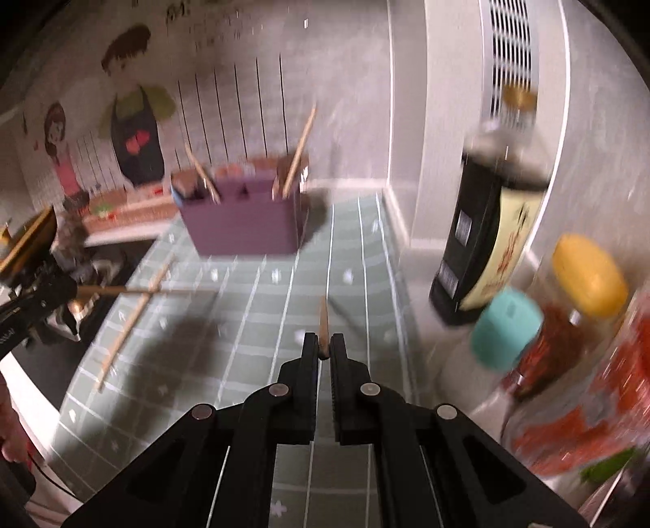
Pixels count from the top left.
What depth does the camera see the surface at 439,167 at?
9.1 in
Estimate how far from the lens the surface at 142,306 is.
12.3 in
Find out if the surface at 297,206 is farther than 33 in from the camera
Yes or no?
no
